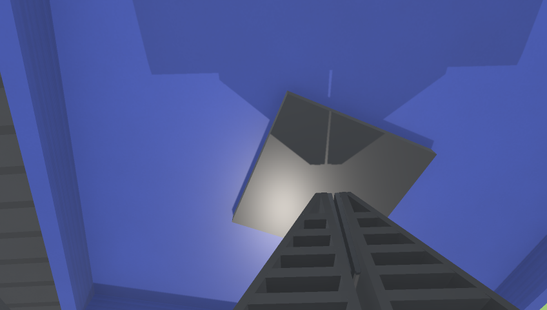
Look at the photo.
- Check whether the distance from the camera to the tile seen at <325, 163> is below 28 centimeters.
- Yes.
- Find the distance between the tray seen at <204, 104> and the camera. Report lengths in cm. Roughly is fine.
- 11 centimeters.
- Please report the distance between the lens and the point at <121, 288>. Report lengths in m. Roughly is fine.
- 0.16 meters.
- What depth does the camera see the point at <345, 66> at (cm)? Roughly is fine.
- 10 centimeters.
